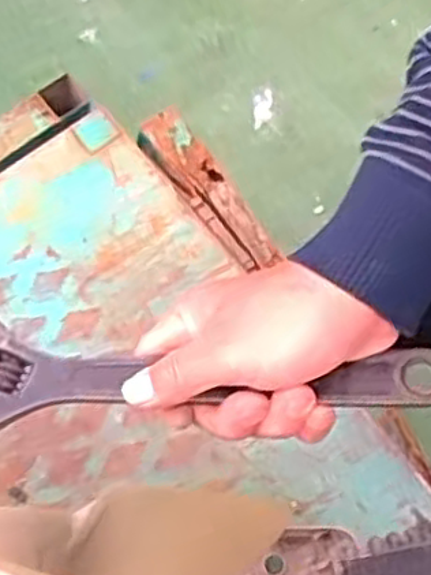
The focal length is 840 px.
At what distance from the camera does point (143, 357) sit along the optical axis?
0.45 m

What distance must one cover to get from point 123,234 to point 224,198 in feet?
0.37

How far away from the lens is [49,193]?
83.4 cm

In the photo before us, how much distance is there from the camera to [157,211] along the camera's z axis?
83.6cm

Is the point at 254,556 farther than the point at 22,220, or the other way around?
the point at 22,220

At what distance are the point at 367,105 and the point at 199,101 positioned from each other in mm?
297

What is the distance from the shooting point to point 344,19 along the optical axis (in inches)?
64.53

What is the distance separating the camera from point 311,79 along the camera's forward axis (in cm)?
158.8

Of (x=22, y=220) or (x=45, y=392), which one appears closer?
(x=45, y=392)

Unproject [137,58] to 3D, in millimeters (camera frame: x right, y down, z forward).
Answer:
(-148, -417, 1609)

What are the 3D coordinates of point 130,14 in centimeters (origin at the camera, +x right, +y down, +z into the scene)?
(-16.2, -50.2, 163.3)

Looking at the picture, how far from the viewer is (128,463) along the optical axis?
742 mm

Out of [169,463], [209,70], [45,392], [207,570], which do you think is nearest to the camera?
[45,392]

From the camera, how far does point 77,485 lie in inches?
28.81

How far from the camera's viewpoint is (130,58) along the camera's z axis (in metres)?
1.60

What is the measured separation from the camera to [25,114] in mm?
875

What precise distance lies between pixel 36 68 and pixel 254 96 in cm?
40.3

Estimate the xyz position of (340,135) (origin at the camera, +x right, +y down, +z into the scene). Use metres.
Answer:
(0.209, -0.253, 1.500)

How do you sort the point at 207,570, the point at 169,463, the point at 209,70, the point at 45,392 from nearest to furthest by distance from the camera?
the point at 45,392, the point at 207,570, the point at 169,463, the point at 209,70

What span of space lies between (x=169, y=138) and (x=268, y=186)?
2.054ft

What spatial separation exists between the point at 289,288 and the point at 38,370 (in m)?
0.14

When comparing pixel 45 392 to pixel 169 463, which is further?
pixel 169 463

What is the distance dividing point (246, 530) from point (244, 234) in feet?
1.28
